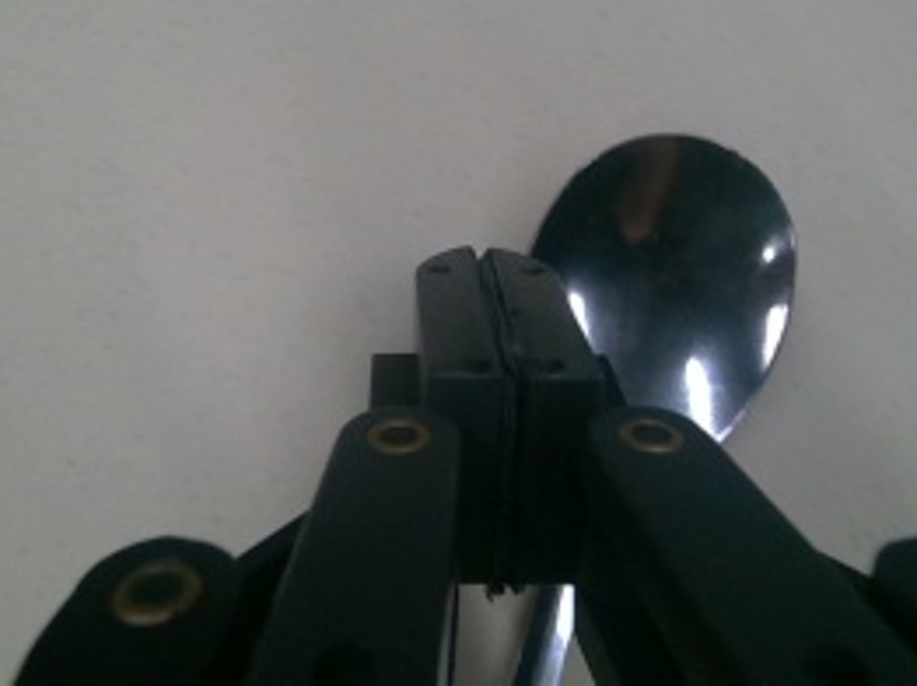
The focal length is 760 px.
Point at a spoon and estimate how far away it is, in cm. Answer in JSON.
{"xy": [666, 239], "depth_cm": 9.2}
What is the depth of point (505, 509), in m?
0.078
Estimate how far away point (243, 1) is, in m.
0.135
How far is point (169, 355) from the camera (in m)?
0.113
